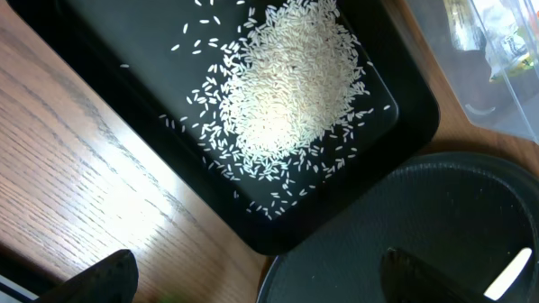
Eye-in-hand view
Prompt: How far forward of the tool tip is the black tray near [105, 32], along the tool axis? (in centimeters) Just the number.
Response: 16.3

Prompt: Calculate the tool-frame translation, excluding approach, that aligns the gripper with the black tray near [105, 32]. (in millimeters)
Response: left by 116; up by 62

